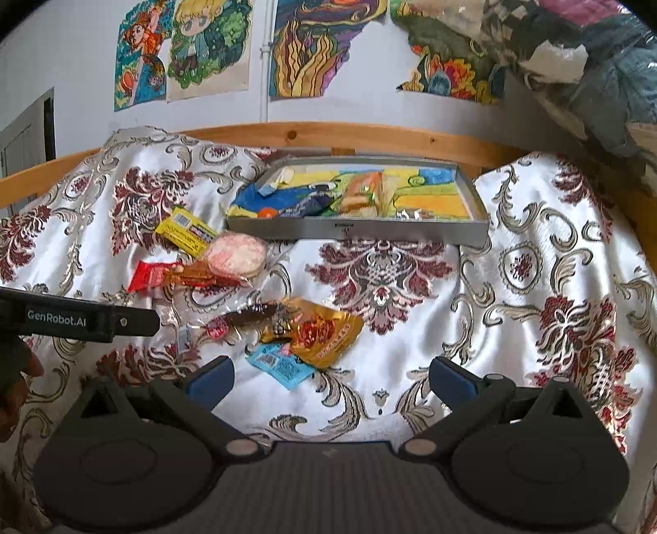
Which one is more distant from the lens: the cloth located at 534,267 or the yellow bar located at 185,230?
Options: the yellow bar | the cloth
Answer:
the yellow bar
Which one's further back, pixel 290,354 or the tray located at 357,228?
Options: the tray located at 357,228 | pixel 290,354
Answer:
the tray located at 357,228
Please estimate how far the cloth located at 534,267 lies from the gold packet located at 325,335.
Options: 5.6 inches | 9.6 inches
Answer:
9.6 inches
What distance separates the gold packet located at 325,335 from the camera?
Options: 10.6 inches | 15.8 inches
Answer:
10.6 inches
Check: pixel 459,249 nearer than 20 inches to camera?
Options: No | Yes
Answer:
Yes
